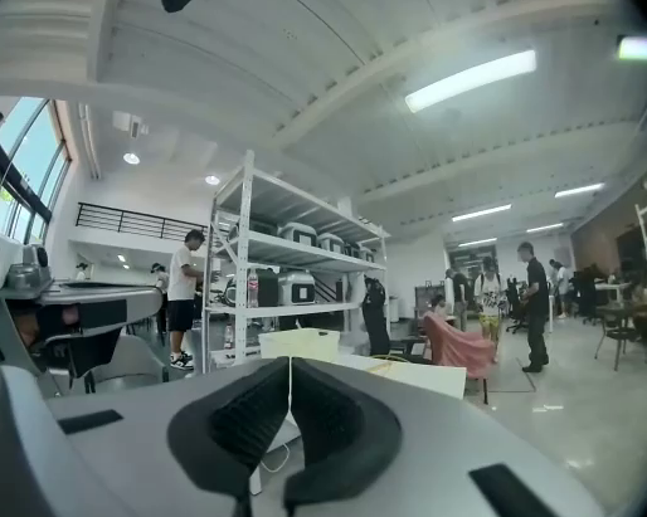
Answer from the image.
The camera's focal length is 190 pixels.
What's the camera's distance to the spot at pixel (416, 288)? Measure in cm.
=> 538 cm from the camera.
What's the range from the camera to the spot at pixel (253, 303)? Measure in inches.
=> I'd estimate 39 in.
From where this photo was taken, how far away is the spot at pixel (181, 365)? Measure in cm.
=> Its depth is about 148 cm.
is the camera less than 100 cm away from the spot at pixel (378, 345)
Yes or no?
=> No.
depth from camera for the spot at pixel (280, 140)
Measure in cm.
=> 186 cm.
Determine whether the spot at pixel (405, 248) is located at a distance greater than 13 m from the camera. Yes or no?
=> No.
